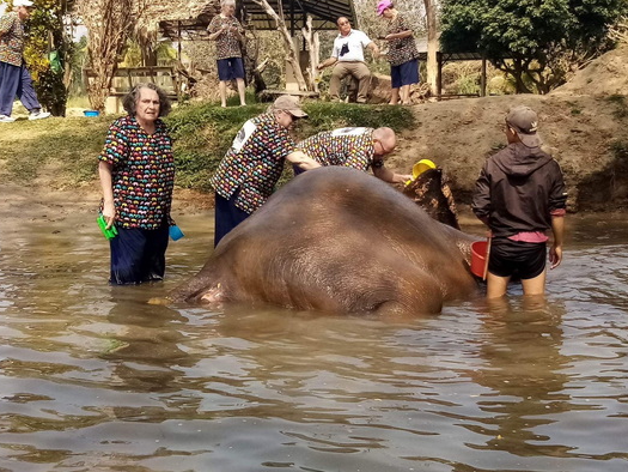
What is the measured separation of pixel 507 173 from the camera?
6035 mm

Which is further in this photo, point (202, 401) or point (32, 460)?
point (202, 401)

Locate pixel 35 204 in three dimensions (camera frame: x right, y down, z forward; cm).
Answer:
(-355, -40, 1172)

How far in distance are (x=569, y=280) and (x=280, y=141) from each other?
8.14 feet

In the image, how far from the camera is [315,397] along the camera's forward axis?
3.92 meters

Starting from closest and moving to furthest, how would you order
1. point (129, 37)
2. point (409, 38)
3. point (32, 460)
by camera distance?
point (32, 460) < point (409, 38) < point (129, 37)

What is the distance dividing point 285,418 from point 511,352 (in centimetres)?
168

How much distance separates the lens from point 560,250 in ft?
20.8

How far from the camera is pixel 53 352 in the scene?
470 centimetres

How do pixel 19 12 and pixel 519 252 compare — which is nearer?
pixel 519 252

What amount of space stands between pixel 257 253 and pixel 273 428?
222 cm

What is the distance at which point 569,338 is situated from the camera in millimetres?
5202

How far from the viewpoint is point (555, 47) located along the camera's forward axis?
2921cm

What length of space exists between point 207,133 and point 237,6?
10.5 m

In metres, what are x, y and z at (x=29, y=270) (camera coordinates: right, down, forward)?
(-2.36, 0.28, 7.63)

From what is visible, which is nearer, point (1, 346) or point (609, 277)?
point (1, 346)

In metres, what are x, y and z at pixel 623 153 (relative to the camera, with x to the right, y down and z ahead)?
(3.89, -1.03, 11.62)

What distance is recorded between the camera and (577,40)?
28.8 metres

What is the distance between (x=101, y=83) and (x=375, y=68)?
76.4ft

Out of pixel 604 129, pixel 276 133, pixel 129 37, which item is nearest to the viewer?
pixel 276 133

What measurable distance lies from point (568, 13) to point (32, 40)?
16775 mm

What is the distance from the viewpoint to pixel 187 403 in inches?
150

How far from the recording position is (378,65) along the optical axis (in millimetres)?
42005
